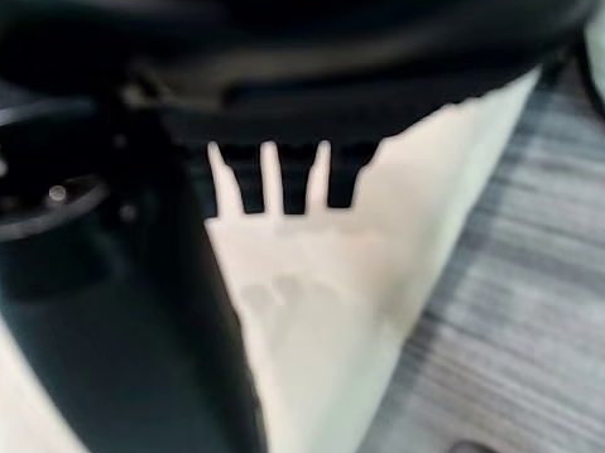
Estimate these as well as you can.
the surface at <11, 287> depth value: 0.066 m
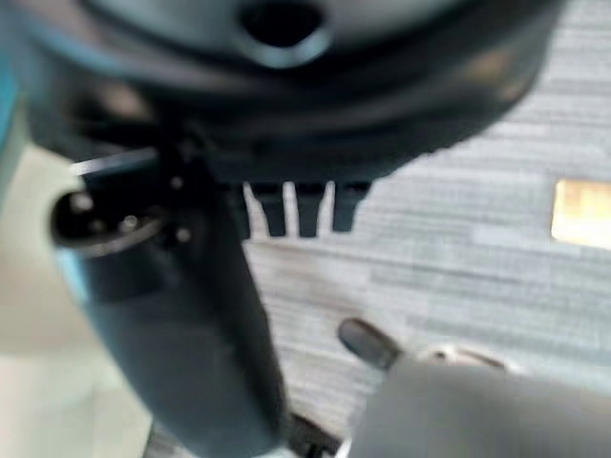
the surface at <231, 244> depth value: 0.076 m
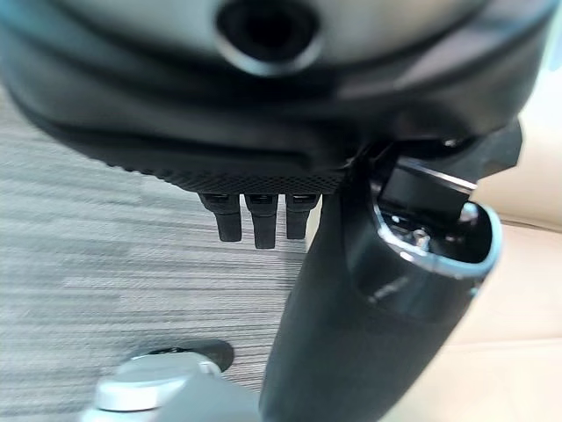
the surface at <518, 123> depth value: 0.070 m
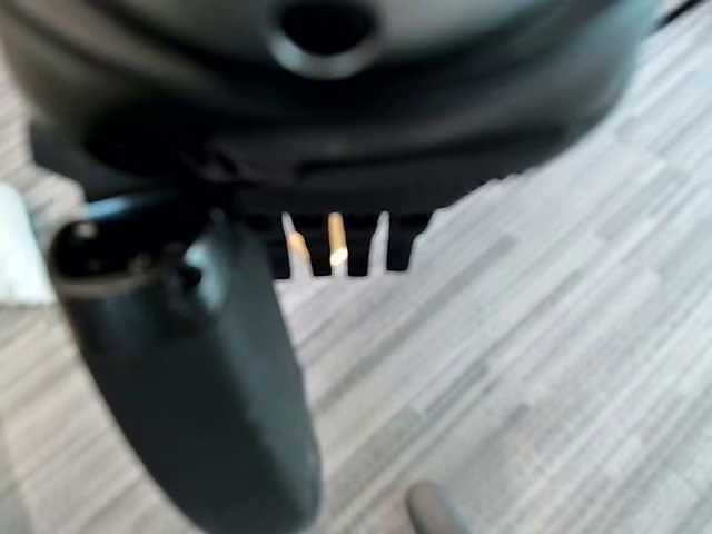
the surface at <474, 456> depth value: 0.501 m
